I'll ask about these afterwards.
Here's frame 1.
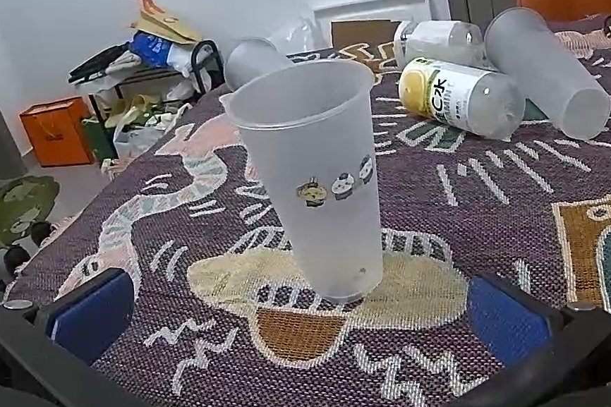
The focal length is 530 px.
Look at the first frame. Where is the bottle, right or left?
right

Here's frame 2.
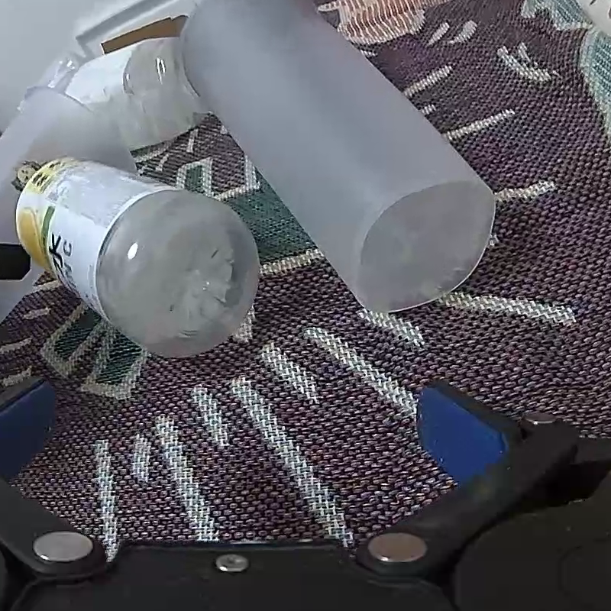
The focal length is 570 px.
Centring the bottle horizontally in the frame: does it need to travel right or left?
right

